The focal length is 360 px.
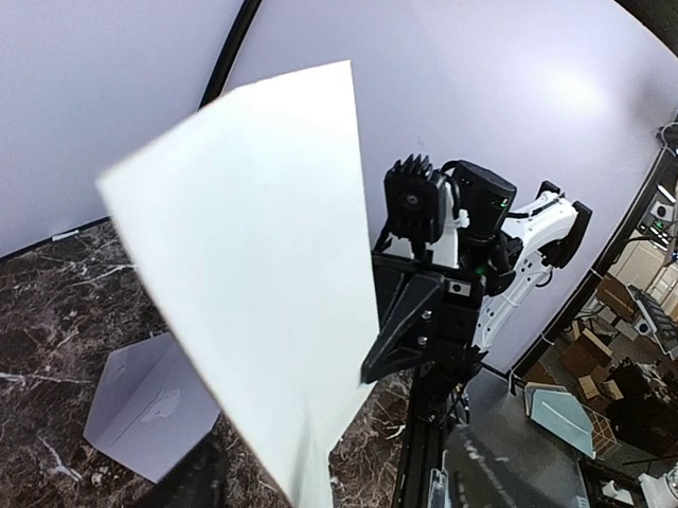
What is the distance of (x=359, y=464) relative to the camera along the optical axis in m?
0.462

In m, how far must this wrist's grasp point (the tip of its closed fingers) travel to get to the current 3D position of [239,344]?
0.041

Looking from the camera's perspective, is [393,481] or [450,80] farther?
[450,80]

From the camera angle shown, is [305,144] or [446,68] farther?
[446,68]

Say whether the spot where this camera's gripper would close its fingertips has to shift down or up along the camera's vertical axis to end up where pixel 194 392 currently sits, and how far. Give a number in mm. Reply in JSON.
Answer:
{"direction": "down", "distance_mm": 130}

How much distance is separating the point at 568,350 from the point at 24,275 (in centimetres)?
403.8

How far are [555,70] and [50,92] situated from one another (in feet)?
3.063

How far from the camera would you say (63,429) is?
30.2cm

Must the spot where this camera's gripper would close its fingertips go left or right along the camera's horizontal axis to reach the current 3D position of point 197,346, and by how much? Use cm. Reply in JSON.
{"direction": "left", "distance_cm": 3.4}

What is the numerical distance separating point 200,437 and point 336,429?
11.57 inches

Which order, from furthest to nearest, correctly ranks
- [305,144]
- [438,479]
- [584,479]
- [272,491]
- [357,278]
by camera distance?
[584,479] > [438,479] > [272,491] > [357,278] > [305,144]

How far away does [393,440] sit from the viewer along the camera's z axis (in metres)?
0.526

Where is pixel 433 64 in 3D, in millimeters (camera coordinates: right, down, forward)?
(217, -402, 670)

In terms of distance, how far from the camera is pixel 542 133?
2.120 ft

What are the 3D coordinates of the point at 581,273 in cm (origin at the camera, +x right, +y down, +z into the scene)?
(58.4, 4.2, 71.0)

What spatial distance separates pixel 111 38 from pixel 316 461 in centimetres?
65.8

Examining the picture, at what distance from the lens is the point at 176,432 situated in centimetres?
38.0

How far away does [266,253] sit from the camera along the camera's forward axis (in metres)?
0.107

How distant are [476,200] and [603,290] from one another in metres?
0.683

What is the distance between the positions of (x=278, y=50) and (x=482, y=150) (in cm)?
51.4

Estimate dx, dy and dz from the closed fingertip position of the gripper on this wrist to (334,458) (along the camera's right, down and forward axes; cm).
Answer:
(0.3, 22.9, 36.0)

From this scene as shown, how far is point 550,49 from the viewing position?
22.87 inches

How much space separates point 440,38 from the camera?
0.647 meters

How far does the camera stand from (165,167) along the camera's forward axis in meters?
0.069

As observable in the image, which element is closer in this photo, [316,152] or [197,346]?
[197,346]

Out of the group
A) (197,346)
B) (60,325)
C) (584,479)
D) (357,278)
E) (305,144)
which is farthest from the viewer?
(584,479)

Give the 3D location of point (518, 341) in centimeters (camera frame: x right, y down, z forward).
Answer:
(47.1, 21.4, 81.1)
